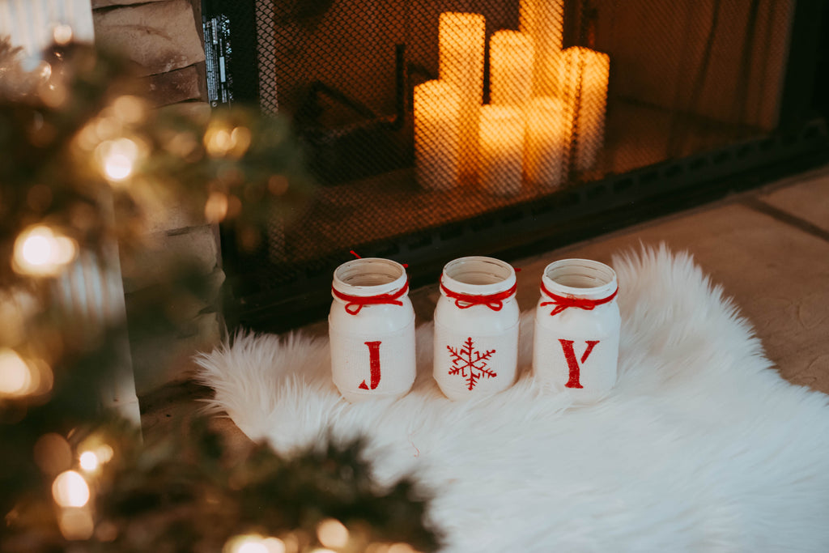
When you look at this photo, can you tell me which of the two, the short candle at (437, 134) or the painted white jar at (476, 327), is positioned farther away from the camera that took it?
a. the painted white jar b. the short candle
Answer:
b.
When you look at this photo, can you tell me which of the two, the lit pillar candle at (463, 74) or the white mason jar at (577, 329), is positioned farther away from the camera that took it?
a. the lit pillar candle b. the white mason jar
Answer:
a.
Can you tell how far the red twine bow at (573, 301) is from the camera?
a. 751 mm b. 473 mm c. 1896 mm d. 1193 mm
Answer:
d.
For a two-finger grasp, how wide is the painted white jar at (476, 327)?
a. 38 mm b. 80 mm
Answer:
b.
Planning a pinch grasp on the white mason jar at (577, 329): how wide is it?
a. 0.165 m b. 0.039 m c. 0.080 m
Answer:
c.
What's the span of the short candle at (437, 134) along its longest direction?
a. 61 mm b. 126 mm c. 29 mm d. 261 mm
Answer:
b.
